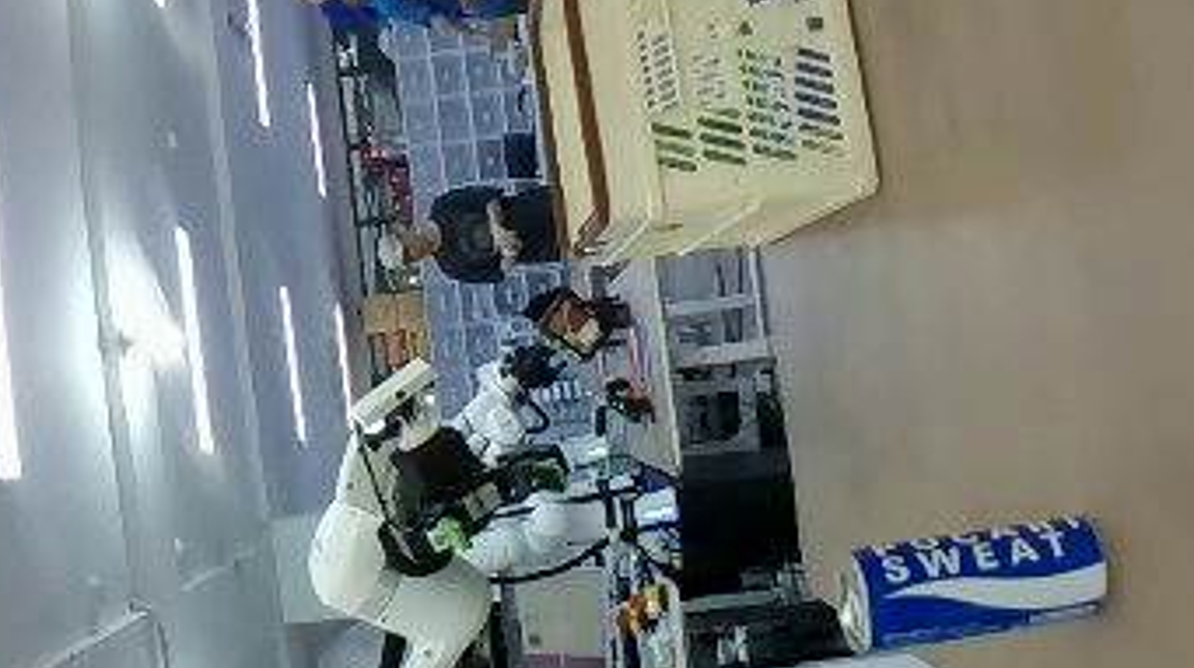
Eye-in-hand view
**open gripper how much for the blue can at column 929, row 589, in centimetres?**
4.8

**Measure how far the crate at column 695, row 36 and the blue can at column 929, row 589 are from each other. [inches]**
17.2

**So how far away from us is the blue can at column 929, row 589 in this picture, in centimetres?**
55.8

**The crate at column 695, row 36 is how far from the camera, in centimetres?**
80.5

